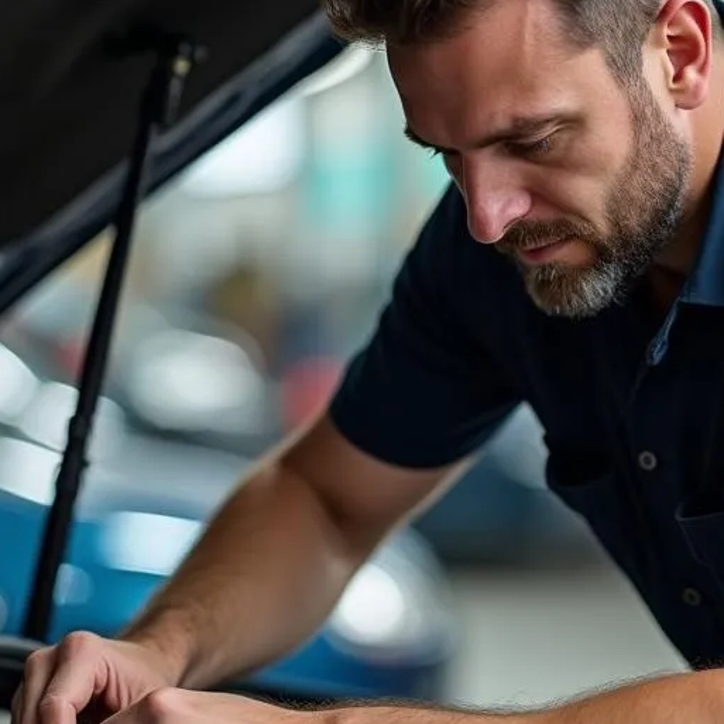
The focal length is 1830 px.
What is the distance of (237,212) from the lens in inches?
668

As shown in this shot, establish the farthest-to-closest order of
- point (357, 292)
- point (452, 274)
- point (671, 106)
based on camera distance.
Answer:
point (357, 292), point (452, 274), point (671, 106)

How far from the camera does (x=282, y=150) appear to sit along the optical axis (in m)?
16.4

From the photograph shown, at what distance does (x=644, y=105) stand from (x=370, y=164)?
46.0 feet

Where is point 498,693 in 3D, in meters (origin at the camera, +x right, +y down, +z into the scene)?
(0.40, 0.98, 5.34)

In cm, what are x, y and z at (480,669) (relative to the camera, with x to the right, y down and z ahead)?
(38, 100, 586)

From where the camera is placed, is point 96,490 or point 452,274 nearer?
point 452,274

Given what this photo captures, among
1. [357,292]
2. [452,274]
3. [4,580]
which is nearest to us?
[452,274]

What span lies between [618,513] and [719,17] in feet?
1.41

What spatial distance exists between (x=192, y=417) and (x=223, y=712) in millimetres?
7430

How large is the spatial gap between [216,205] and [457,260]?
15.8m

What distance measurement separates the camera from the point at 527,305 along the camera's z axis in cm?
161

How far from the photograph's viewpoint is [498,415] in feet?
5.95

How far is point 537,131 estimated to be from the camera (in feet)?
4.22

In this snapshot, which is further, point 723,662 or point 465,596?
point 465,596

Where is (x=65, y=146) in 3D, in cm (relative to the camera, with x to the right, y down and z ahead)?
(-28, -21, 179)

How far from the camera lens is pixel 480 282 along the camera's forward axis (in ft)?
5.44

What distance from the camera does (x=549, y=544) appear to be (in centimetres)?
864

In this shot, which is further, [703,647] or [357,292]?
[357,292]

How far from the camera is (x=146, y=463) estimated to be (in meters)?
4.63

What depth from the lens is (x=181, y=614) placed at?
5.32 ft

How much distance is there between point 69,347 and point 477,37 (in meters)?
8.57

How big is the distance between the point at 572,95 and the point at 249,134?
15422 mm
